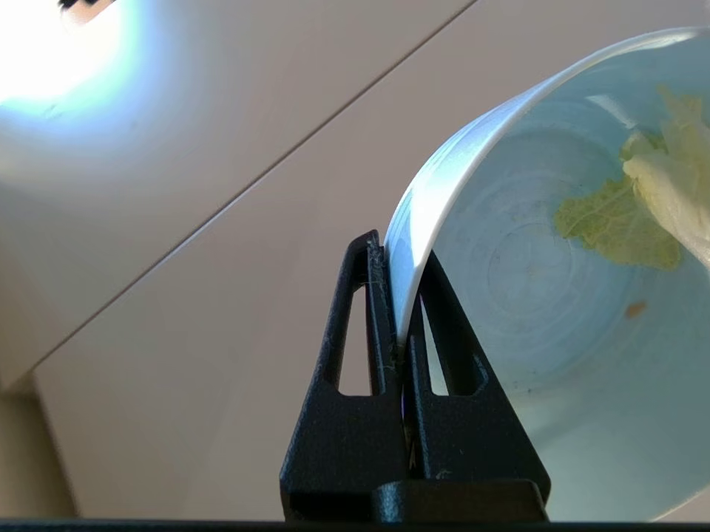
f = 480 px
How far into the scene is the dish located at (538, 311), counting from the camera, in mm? 182
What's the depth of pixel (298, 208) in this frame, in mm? 385
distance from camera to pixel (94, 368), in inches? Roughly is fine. 15
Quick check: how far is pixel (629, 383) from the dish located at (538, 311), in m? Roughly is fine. 0.04
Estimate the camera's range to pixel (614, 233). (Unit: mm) 176
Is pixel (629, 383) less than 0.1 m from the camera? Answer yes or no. no
